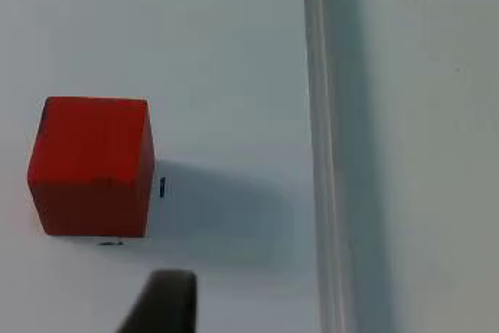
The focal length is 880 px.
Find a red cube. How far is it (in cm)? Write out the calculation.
Location: (93, 160)
Endpoints: (88, 234), (93, 99)
Apparent size = sqrt((93 - 88)^2 + (234 - 99)^2) = 135 px
True size ≈ 6.5 cm
Depth = focal length * true size / apparent size = 880 * 6.5 / 135 = 42.4 cm
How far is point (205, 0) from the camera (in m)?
0.537
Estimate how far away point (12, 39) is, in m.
0.517
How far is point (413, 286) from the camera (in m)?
0.413
